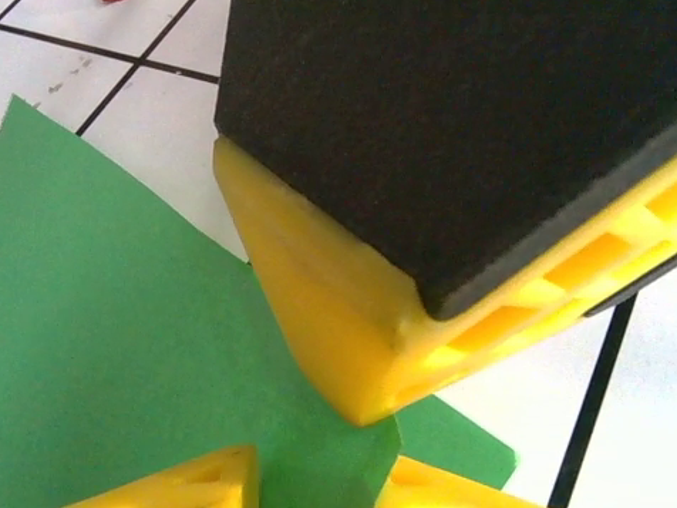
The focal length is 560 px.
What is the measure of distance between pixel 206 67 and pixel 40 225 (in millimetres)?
90

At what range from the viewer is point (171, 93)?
0.222 m

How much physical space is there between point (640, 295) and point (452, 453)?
0.212 ft

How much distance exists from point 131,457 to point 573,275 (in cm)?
13.1

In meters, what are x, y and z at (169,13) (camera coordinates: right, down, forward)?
(-0.076, -0.108, 0.250)

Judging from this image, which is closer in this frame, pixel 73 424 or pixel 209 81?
pixel 73 424

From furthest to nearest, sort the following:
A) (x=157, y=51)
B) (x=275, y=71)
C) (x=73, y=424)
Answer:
1. (x=157, y=51)
2. (x=73, y=424)
3. (x=275, y=71)

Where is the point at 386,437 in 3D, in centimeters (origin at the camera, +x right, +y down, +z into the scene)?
(0.7, 2.7, 8.3)

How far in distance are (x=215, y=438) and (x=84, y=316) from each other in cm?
6.3

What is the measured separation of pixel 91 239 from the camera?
18.8cm

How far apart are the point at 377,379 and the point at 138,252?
140 mm

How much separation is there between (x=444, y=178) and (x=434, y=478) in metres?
0.051

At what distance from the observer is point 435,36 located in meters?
0.046

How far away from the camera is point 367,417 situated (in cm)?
7.6

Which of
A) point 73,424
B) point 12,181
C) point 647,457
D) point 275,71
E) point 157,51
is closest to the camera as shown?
point 275,71

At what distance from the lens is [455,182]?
0.045 meters

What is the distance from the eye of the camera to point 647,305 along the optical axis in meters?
0.149

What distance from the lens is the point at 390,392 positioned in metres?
0.066

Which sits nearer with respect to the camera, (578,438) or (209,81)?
(578,438)

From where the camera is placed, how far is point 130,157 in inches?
8.14

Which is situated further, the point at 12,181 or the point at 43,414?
the point at 12,181

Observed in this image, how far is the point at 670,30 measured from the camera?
3.5cm

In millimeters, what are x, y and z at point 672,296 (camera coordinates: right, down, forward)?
(85, 11, 150)
